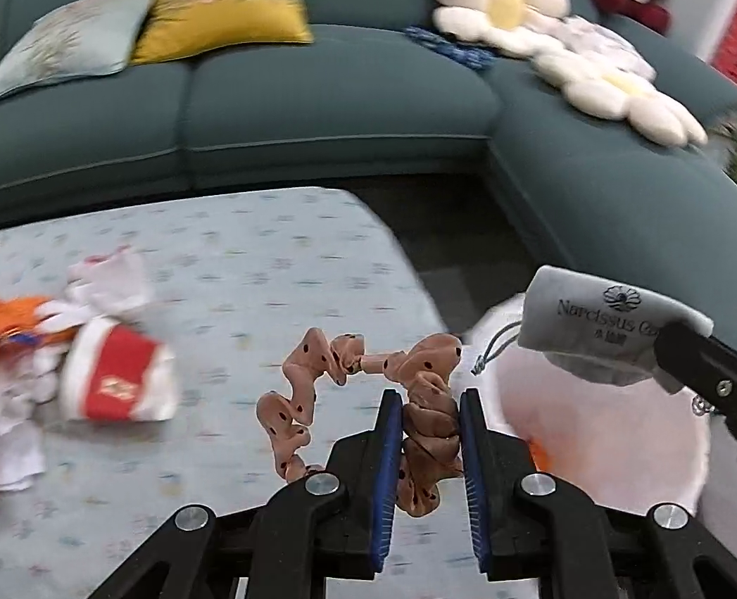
Input: I need the actual distance from point (487, 440) to point (492, 172), not the on-screen one. Roughly is fine. Say it as you would aloud.
Output: ninety-four centimetres
Input: Work out how far point (492, 172) is from the camera's viewpoint. Roughly is fine. Say it as you would aloud.
Output: ninety-three centimetres
Input: In this image, which is closer: point (210, 403) or point (487, 440)?
Output: point (487, 440)
Input: the depth at point (317, 533)? Roughly is fine. Say it as you would aloud.
Output: seven centimetres
Input: From point (109, 365), how far is point (317, 533)? Roughly is fine. Say it as you would aloud.
Output: twenty-nine centimetres
Input: What's the z-distance of point (109, 365) from the camera? Roughly is fine. Say it as you would aloud.
Output: twenty-nine centimetres
